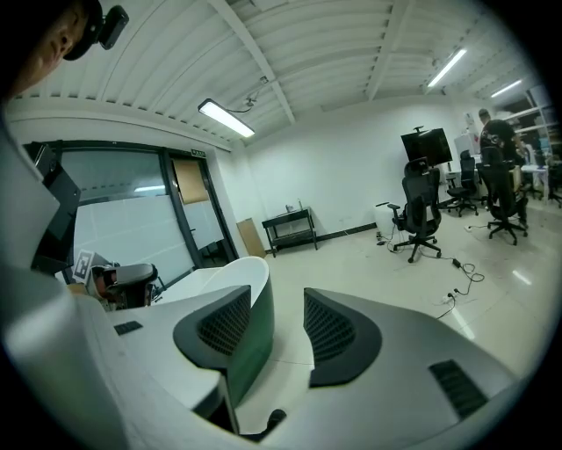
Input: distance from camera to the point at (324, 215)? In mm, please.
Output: It's roughly 2752 mm from the lens.
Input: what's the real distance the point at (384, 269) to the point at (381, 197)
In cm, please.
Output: The distance is about 171.3 cm.
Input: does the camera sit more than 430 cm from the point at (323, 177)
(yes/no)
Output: No
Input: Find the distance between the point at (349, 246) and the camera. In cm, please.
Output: I'd say 216.4 cm.
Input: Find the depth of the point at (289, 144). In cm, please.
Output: 260.6 cm or so.
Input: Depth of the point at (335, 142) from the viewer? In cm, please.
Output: Looks like 232.6 cm.
